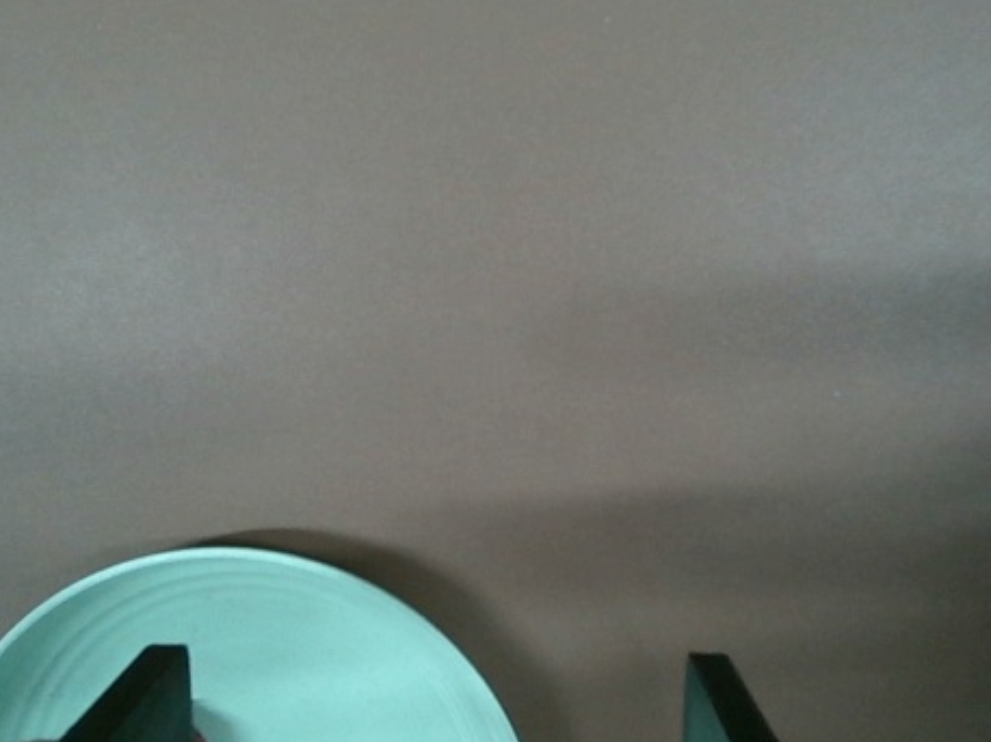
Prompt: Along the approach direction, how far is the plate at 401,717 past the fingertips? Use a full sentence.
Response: The forward offset of the plate at 401,717 from the gripper's fingertips along the tool axis is 11.5 centimeters.

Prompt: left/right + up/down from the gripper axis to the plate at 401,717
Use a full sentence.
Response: In the tool frame, pointing the fingers straight at the plate at 401,717 calls for a shift of 2.1 centimeters left and 6.2 centimeters down.

